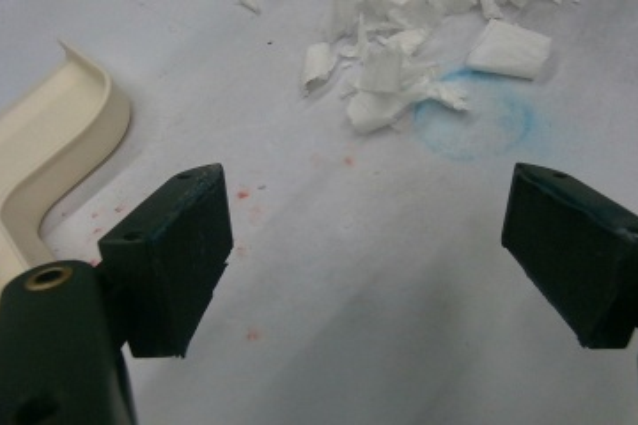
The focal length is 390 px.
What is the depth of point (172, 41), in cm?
22.8
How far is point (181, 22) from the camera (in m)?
0.24
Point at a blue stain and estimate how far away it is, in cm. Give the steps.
Position in the image: (465, 137)
Endpoints: (416, 133), (524, 97)
Size in pixels = √((524 − 416)² + (133 − 97)²) = 114 px
True size ≈ 4.5 cm
Distance from the camera = focal length × true size ÷ size in pixels = 390 × 4.5 ÷ 114 = 15.4 cm
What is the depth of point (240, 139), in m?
0.17
